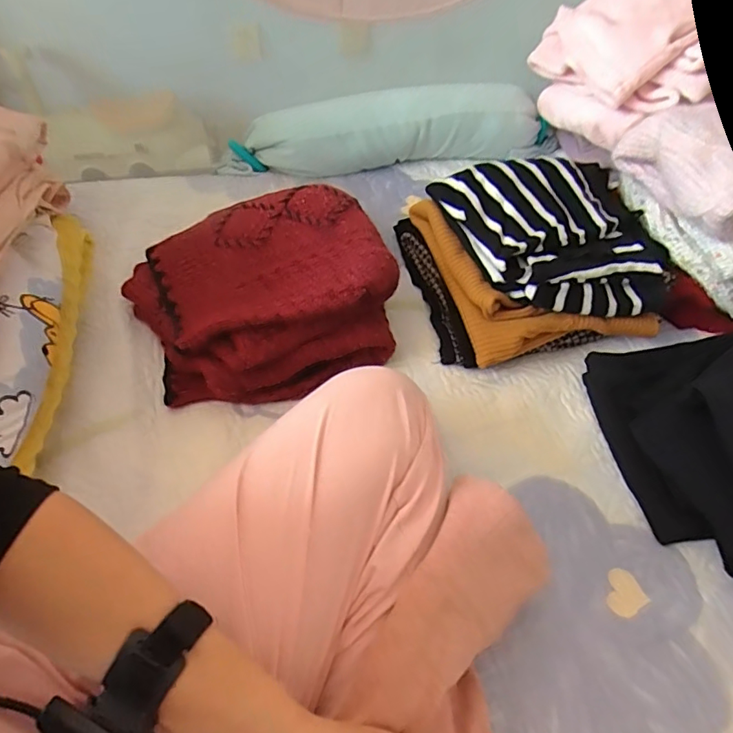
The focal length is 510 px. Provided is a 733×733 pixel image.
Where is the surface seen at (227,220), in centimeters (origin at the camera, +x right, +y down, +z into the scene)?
(-17.0, -17.9, 62.5)

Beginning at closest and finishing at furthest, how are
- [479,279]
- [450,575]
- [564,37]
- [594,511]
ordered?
[450,575] < [594,511] < [479,279] < [564,37]

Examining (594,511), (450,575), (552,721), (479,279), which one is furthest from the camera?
(479,279)

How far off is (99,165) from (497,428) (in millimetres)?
1198

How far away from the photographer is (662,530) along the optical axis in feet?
1.697

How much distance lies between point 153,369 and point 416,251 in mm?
370

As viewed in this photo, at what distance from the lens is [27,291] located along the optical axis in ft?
1.711

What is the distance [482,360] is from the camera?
600mm

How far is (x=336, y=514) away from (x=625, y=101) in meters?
0.663

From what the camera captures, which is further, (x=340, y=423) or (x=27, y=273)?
(x=27, y=273)

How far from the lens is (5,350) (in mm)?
484

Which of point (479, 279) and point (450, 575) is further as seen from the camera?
point (479, 279)

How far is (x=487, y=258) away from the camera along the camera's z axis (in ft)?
1.914

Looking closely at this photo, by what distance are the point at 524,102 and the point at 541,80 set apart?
0.136ft

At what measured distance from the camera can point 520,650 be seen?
444 millimetres

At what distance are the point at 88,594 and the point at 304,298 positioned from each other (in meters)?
0.338

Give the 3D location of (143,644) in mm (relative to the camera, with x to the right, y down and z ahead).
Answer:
(-125, 156, 288)

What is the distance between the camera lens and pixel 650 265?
1.964 feet

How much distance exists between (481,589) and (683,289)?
507mm

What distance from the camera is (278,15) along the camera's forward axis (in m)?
0.756

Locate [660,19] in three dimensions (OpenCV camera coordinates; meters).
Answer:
(0.373, -0.441, 0.649)

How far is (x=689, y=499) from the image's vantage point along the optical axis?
0.509m

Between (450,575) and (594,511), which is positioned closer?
(450,575)
